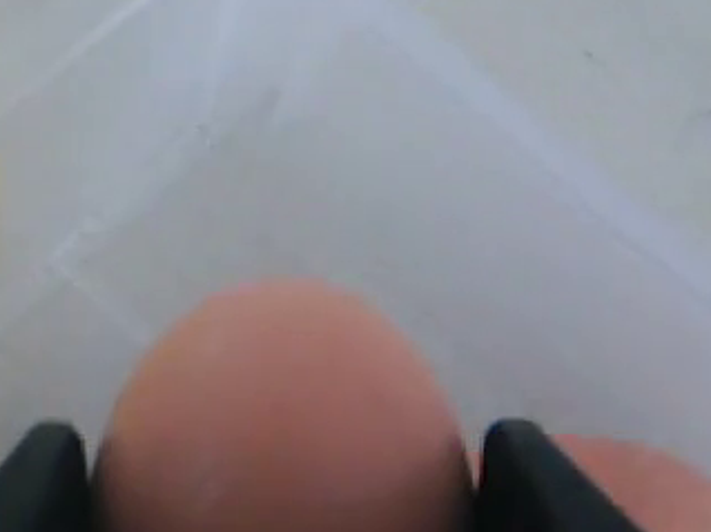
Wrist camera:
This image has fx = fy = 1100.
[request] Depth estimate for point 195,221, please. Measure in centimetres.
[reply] I'd estimate 21.4 cm.
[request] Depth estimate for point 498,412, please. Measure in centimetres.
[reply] I'd estimate 21.0 cm.
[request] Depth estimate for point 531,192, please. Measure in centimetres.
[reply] I'd estimate 23.2 cm.
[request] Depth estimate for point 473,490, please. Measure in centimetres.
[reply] I'd estimate 11.9 cm.
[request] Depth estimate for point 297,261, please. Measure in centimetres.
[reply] I'd estimate 21.5 cm.
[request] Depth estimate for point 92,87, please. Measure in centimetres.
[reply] I'd estimate 22.1 cm.
